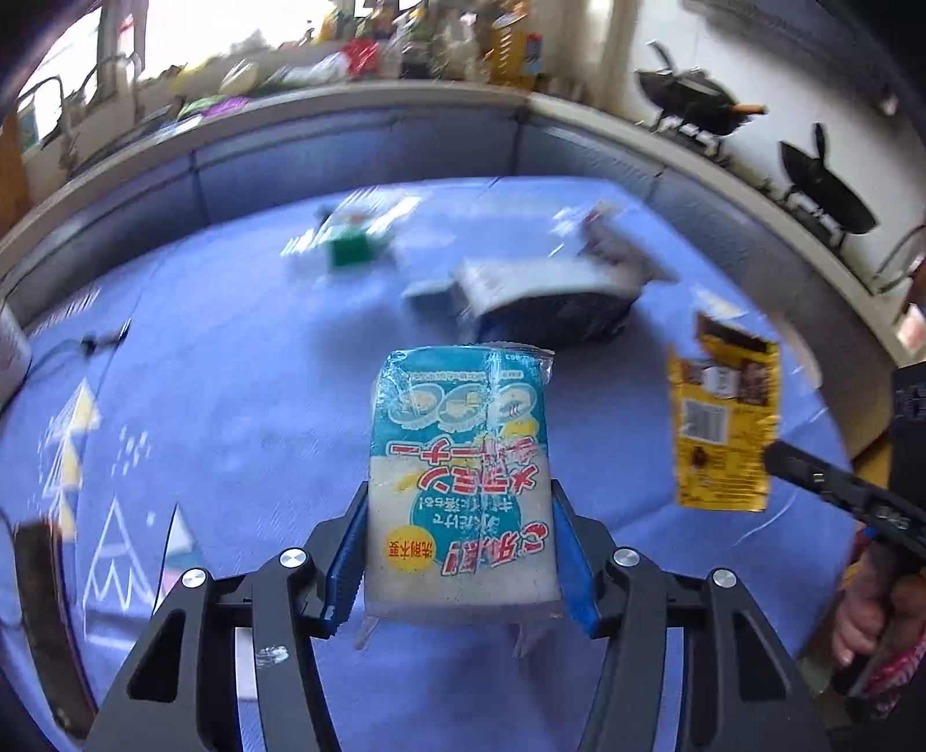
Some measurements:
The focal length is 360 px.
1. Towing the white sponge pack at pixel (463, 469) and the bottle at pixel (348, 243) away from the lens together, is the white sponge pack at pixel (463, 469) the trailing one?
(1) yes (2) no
1
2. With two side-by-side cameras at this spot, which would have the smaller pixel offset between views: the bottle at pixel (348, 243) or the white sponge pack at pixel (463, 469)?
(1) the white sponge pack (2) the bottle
2
